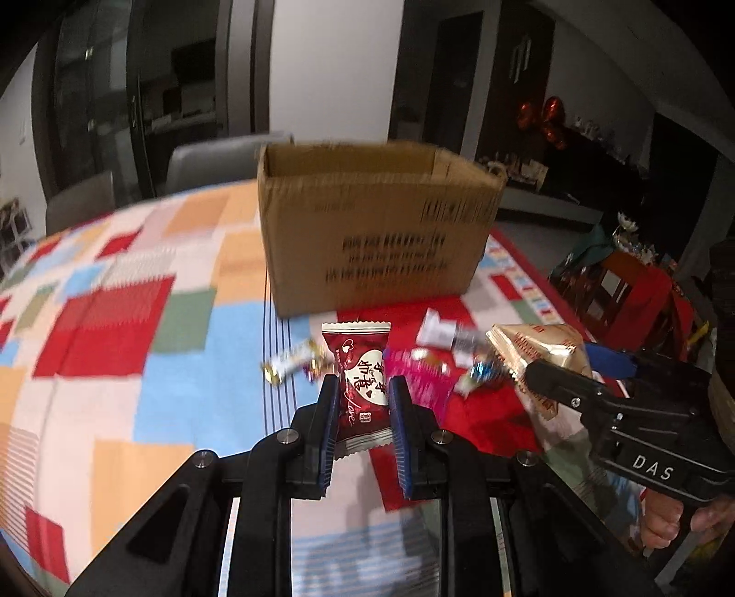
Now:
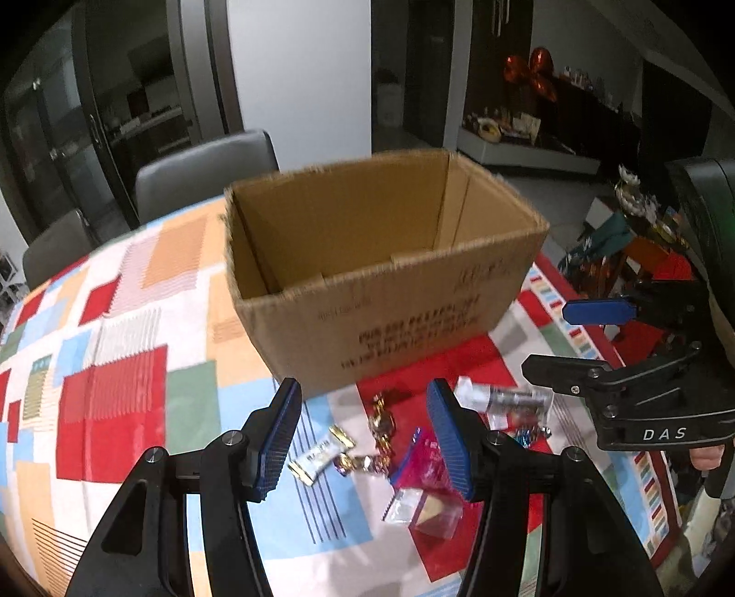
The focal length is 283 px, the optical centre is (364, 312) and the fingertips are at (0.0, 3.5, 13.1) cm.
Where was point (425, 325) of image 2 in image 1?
[398, 253]
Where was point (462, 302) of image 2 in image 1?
[430, 237]
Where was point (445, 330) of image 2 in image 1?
[416, 268]
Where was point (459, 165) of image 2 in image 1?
[441, 159]
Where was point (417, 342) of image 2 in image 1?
[391, 272]
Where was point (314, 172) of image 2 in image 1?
[328, 148]
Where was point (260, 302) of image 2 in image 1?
[281, 182]
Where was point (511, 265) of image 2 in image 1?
[469, 213]
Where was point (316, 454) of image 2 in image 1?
[288, 356]
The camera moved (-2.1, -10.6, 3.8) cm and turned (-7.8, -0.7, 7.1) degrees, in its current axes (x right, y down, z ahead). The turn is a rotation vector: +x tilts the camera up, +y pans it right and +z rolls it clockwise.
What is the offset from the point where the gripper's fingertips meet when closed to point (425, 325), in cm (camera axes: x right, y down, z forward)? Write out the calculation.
In image 1: (398, 253)
Lens distortion: small
Corrected for the turn = (398, 253) rotated by (7.8, 0.7, -7.1) degrees = (393, 207)
Shift in y = 207 - 325 = -118 px
Pixels from centre = 207 - 312 = -105 px
Depth = (focal length · move down - pixels from centre · move ahead) / shift = (283 · (-10.6) - (-105) · 3.8) / (-118) = (-2999.8 - (-399)) / (-118) = -2600.8 / (-118) = 22.0 cm
Right of the camera ≈ 4.9 cm
Down from the camera ≈ 1.1 cm
From the fingertips = (right, down, depth) - fingertips = (4.9, 1.1, 22.0) - (0.0, 3.5, 13.1) = (4.9, -2.4, 8.9) cm
Between the fingers? no
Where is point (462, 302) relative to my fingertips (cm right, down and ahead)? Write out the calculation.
In image 1: (430, 237)
Lens distortion: small
Corrected for the turn = (430, 237) rotated by (7.8, 0.7, -7.1) degrees = (424, 185)
Shift in y = 185 - 302 = -117 px
Pixels from centre = 185 - 312 = -127 px
Depth = (focal length · move down - pixels from centre · move ahead) / shift = (283 · (-10.6) - (-127) · 3.8) / (-117) = (-2999.8 - (-482.6)) / (-117) = -2517.2 / (-117) = 21.5 cm
Right of the camera ≈ 7.8 cm
Down from the camera ≈ -0.8 cm
From the fingertips = (right, down, depth) - fingertips = (7.8, -0.8, 21.5) - (0.0, 3.5, 13.1) = (7.8, -4.3, 8.4) cm
Between the fingers? no
